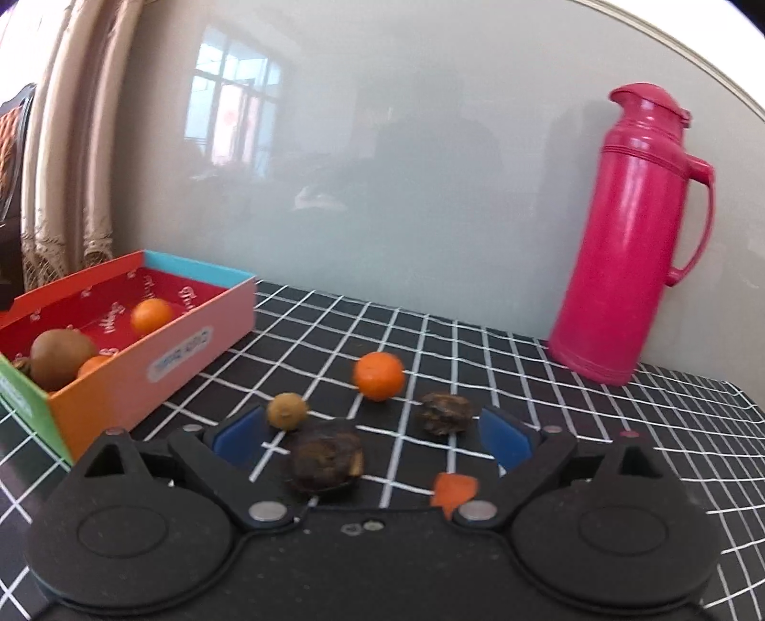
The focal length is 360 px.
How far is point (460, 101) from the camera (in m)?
0.401
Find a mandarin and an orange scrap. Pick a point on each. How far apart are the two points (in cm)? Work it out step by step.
Mandarin: pixel (379, 375), depth ≈ 26.8 cm
Orange scrap: pixel (453, 488), depth ≈ 17.4 cm
Difference across the image ≈ 6.3 cm
Depth difference = 26.8 − 17.4 = 9.4 cm
Straight-line distance = √(difference across the image² + depth difference²) = √(6.3² + 9.4²) = 11.3 cm
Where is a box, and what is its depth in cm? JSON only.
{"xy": [144, 382], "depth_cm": 19.7}
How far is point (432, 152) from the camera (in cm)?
43.5
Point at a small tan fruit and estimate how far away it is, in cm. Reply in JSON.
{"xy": [287, 411], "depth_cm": 22.4}
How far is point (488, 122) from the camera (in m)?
0.404
